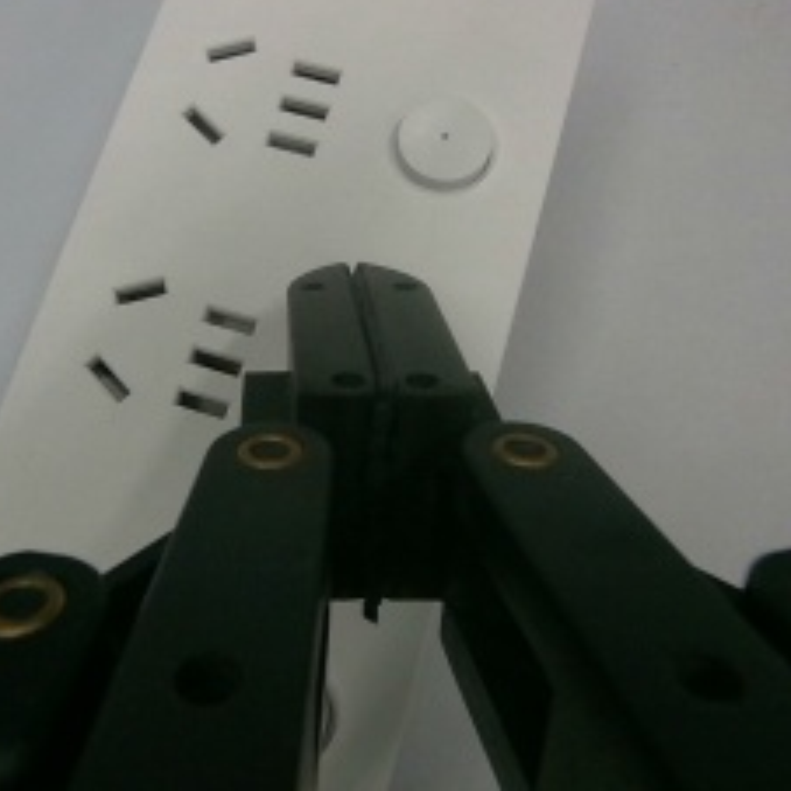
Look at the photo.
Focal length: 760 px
A gripper closing on the round button needs an opening of about 1.5 centimeters.
